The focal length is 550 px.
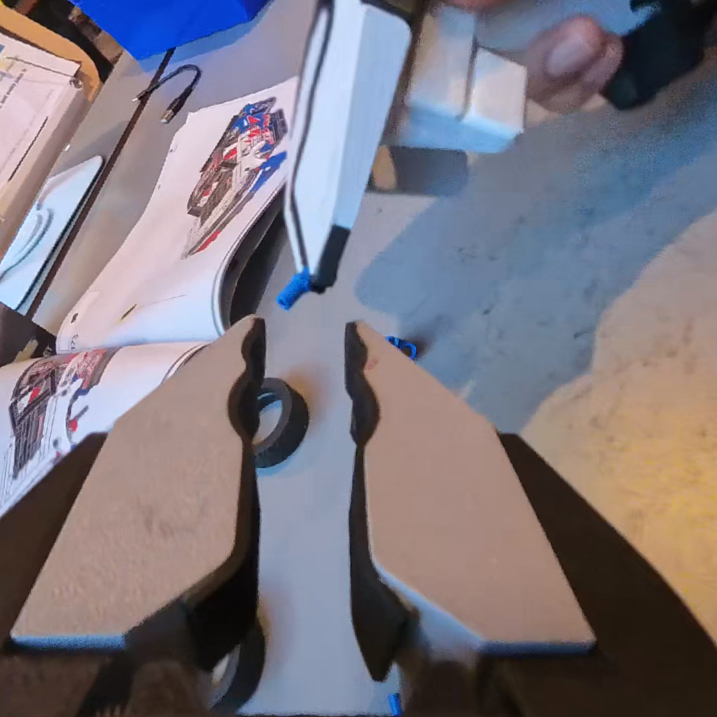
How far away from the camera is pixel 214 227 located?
0.368 meters

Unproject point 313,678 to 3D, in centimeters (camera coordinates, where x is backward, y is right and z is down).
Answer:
(-19.1, -1.8, 11.4)

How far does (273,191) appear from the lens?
0.335 metres

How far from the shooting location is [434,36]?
15.0 cm

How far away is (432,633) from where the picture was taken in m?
0.066

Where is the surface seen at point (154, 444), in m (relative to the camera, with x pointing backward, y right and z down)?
(-0.088, -0.035, 0.014)

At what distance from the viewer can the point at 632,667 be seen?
0.207ft

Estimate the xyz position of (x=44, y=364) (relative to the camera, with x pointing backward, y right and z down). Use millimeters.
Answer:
(-340, -208, 4)

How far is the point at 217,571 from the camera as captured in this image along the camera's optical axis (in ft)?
0.225

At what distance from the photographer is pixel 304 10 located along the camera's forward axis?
517 mm

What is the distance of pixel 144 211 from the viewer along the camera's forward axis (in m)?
0.478

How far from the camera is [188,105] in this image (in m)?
0.555
